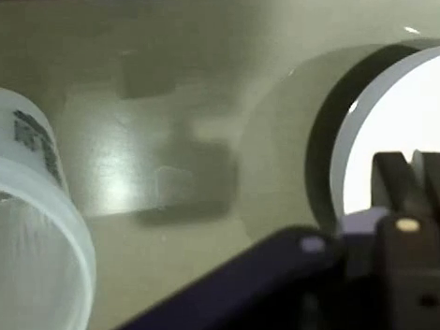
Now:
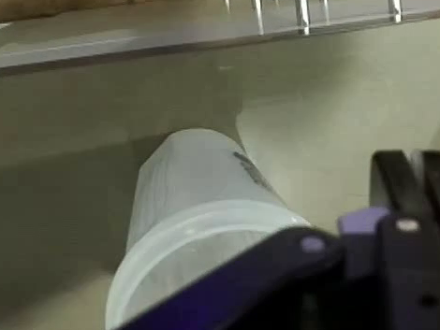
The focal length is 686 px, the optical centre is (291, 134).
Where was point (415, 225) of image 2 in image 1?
on the gripper
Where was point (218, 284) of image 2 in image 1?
on the gripper
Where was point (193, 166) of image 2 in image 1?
out of view
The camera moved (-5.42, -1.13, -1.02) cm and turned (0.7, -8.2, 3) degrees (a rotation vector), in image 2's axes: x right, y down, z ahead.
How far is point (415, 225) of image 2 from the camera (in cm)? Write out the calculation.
In image 1: it moves with the camera, so can't triangulate
Depth by eye ≈ 13.0 cm
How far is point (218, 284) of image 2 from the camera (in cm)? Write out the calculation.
In image 1: it moves with the camera, so can't triangulate
Depth by eye ≈ 11.0 cm
